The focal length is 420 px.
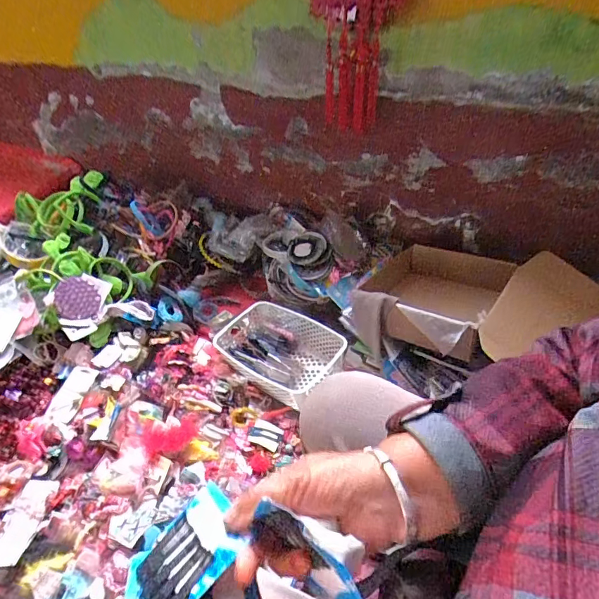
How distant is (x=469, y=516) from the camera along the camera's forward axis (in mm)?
284

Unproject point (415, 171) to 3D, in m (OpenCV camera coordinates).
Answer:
(0.339, -0.373, 1.235)

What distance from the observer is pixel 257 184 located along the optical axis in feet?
4.780

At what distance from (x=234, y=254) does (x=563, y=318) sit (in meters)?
0.896

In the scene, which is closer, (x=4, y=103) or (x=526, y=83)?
(x=526, y=83)

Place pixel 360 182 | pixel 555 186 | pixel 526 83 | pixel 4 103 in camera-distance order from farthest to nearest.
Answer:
pixel 4 103 > pixel 360 182 > pixel 555 186 > pixel 526 83

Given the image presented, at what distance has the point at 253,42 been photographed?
1286mm

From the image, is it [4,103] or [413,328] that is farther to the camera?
[4,103]

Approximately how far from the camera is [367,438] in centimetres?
42.8

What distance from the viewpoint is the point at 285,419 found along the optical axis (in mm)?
958

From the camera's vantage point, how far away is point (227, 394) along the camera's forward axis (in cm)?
100.6

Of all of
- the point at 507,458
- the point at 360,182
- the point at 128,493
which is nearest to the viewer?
the point at 507,458

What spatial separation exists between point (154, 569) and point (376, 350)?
0.748 meters

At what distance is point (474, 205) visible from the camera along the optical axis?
1.200 metres

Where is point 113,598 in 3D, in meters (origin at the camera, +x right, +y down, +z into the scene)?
(-0.289, 0.466, 0.657)

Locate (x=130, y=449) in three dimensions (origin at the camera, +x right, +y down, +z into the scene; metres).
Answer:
(-0.326, 0.290, 0.815)

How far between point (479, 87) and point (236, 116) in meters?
0.773

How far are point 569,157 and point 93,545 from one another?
4.353 feet

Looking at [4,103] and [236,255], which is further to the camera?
[4,103]

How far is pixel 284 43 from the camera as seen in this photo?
130.5 cm

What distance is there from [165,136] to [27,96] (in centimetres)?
57.6

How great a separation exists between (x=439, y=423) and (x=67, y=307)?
38.10 inches

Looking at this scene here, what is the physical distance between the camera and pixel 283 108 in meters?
1.266
